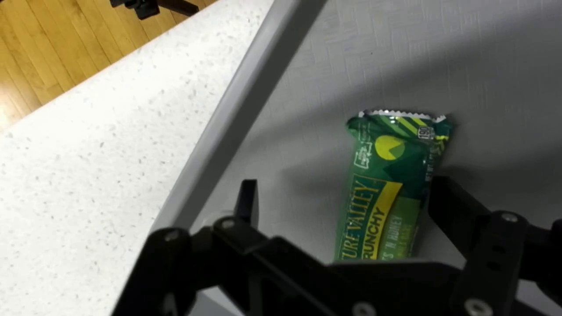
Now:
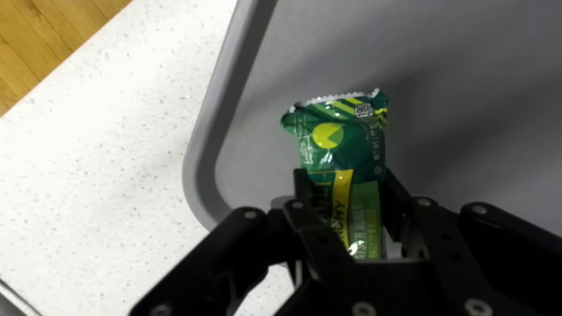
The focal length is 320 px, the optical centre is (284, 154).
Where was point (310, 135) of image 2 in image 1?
moved
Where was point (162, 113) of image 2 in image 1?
[138, 173]
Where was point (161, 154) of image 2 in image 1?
[131, 214]
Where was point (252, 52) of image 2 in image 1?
[241, 133]
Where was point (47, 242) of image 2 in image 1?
[3, 276]
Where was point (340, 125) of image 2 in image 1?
moved
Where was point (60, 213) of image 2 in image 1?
[20, 251]
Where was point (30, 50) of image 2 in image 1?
[65, 43]
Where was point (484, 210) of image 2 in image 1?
on the gripper
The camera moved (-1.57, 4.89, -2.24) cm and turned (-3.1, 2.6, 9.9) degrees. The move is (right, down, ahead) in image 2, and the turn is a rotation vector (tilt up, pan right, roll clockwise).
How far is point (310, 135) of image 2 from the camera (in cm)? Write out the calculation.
Match in image 1: it moved, so can't triangulate
Estimated depth ~ 15.6 cm
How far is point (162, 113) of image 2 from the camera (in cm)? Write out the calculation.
Match in image 1: (138, 173)
Lens distortion: small
With the camera's turn undone = (138, 173) rotated by (3.1, -2.6, -9.9) degrees = (125, 182)
Shift in y = 182 - 113 = 69 px
Pixels from centre = 182 - 154 = 28 px
Depth = (focal length * move down - pixels from centre * move ahead) / shift = (320 * 4.89 - 28 * (-2.24)) / 69 = (1564.8 - (-62.72)) / 69 = 1627.52 / 69 = 23.6 cm
